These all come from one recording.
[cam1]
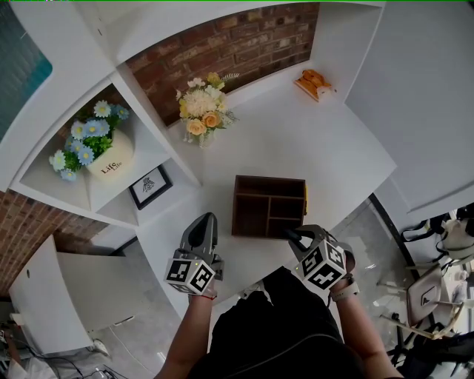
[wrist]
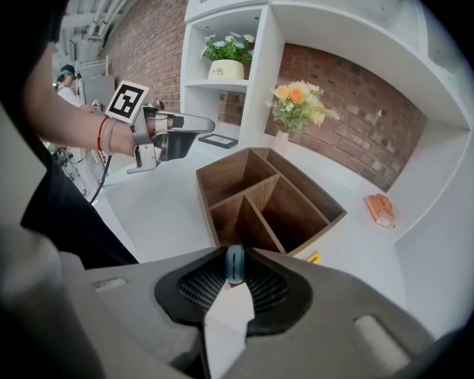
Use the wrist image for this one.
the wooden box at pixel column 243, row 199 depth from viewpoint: 6 inches
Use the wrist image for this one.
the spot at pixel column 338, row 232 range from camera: 9 inches
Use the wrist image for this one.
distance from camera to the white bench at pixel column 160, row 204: 9 inches
